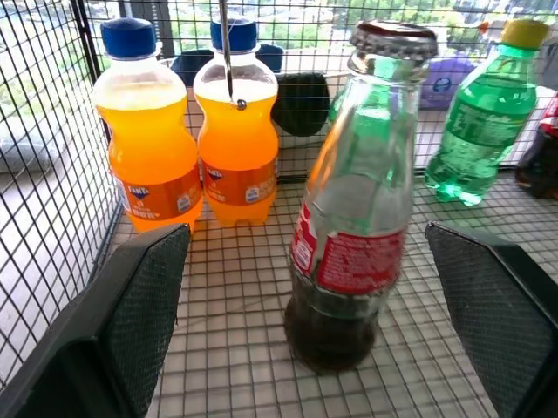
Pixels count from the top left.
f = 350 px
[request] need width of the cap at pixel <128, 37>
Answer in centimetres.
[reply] Something like 3.0 centimetres.
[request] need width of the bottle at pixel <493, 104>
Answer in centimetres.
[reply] Something like 6.5 centimetres.
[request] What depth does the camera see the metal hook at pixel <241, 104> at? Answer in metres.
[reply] That's 0.242 metres.
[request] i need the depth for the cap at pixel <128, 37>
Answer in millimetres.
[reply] Roughly 206 millimetres.
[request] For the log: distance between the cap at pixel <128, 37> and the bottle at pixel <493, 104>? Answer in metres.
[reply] I get 0.302 metres.
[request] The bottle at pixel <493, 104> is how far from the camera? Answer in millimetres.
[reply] 308 millimetres.
